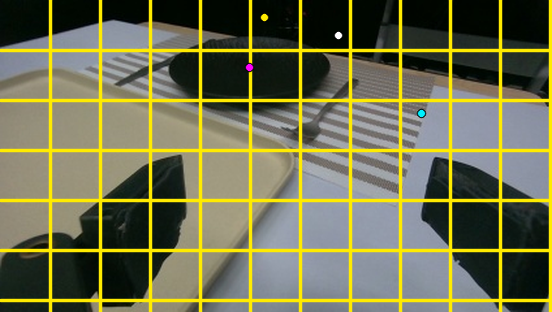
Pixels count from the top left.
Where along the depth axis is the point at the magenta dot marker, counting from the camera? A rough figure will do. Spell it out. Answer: forty centimetres
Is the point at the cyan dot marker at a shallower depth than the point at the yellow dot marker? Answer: yes
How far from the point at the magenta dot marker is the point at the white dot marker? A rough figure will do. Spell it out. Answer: one hundred fifty centimetres
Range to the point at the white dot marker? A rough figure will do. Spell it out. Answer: one hundred seventy-one centimetres
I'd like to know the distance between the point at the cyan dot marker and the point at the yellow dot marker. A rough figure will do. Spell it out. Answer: one hundred thirty-nine centimetres
